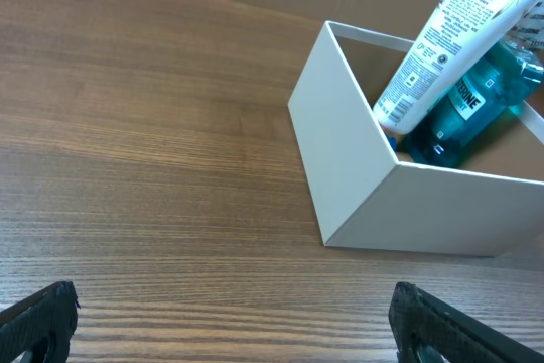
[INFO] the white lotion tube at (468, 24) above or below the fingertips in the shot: Above.
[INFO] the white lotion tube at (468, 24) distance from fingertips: 31 centimetres.
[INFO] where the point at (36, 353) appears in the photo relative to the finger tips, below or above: Below.
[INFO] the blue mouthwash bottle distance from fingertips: 32 centimetres.
